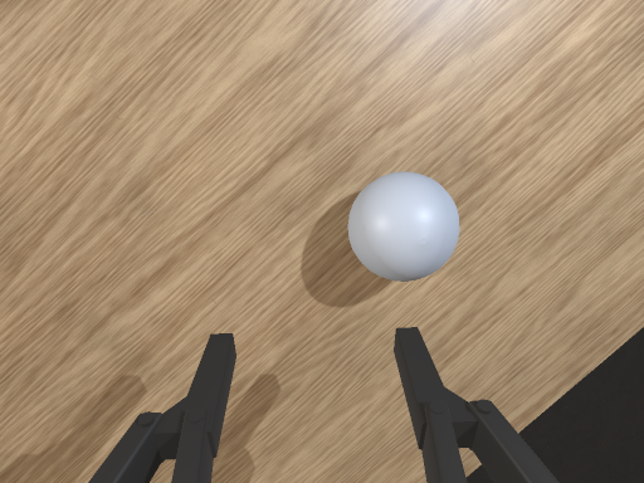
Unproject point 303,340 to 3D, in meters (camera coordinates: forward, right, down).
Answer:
(0.256, -0.011, 0.061)

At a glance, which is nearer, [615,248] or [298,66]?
[298,66]

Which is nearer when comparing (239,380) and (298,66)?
(298,66)

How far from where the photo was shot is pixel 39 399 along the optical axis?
23.9 cm

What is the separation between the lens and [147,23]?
199mm

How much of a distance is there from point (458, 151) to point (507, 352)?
0.469ft

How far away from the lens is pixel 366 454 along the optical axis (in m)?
0.29

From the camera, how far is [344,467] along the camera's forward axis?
28.6 cm

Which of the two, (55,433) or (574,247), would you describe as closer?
(55,433)

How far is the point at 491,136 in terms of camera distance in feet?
0.79

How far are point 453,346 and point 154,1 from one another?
25.9cm

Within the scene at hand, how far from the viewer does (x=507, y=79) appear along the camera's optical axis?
0.767 feet

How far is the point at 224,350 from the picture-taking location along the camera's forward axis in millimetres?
157

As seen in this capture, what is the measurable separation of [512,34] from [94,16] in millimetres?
214

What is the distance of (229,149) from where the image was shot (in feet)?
0.72

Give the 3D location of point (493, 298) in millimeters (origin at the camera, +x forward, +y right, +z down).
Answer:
(270, 112, 37)

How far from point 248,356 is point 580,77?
0.838ft
